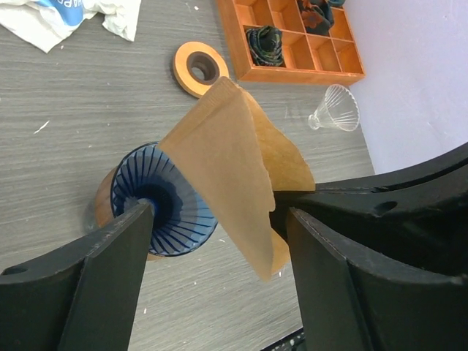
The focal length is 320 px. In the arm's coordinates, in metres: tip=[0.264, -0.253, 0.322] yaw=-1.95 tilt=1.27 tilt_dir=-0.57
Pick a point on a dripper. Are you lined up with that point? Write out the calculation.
Dripper: pixel (168, 208)
Spot straight below the gripper: (93, 262)
Gap right in the image ≈ 0.039 m
Gap up in the image ≈ 0.042 m
Image right, in the arm's axes = (cos(yaw), sin(yaw)) = (cos(-1.95), sin(-1.95)) = (-0.370, -0.929)
Image up, in the arm's axes = (-sin(yaw), cos(yaw)) = (0.929, -0.370)
Move = gap right × image right + gap up × image up = 0.039 × (-0.370, -0.929) + 0.042 × (0.929, -0.370) = (0.025, -0.052) m
Goal = tip + move = (0.264, -0.253) + (0.025, -0.052) = (0.289, -0.305) m
Length of the move = √(0.025² + (-0.052)²) = 0.058 m
Lined up (within 0.02 m)? 0.058 ≥ 0.02, so no
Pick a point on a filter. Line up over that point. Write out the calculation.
Filter: pixel (227, 157)
Spot straight below the gripper: (93, 262)
Gap right in the image ≈ -0.004 m
Gap up in the image ≈ 0.023 m
Image right, in the arm's axes = (cos(yaw), sin(yaw)) = (cos(-1.95), sin(-1.95)) = (-0.370, -0.929)
Image up, in the arm's axes = (-sin(yaw), cos(yaw)) = (0.929, -0.370)
Move = gap right × image right + gap up × image up = -0.004 × (-0.370, -0.929) + 0.023 × (0.929, -0.370) = (0.023, -0.005) m
Goal = tip + move = (0.264, -0.253) + (0.023, -0.005) = (0.287, -0.258) m
Length of the move = √(0.023² + (-0.005)²) = 0.024 m
Lined up before the move (within 0.02 m)? 0.024 ≥ 0.02, so no
